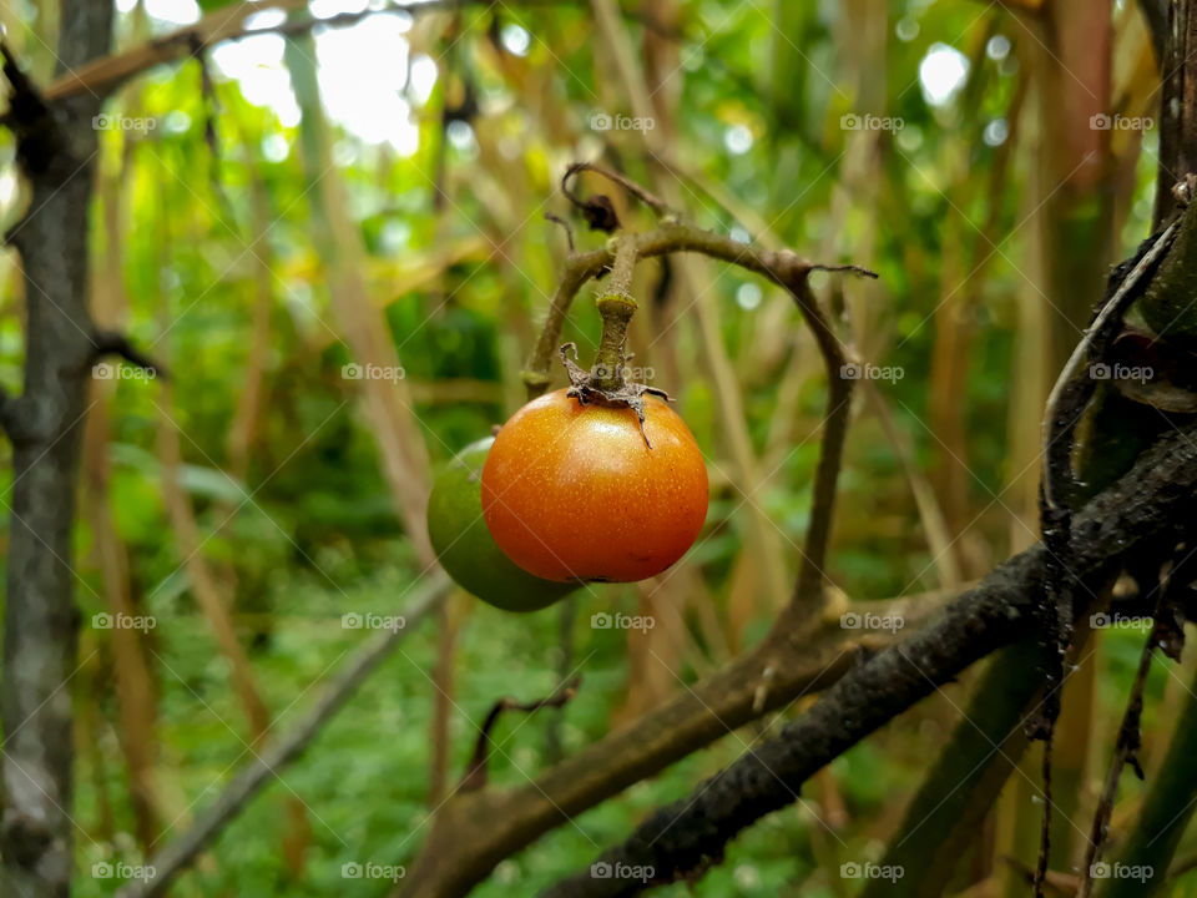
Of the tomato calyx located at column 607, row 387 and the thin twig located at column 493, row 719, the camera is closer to the tomato calyx.
